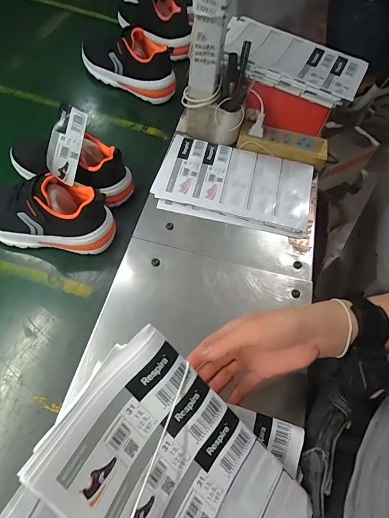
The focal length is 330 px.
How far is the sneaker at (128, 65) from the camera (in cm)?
67.4
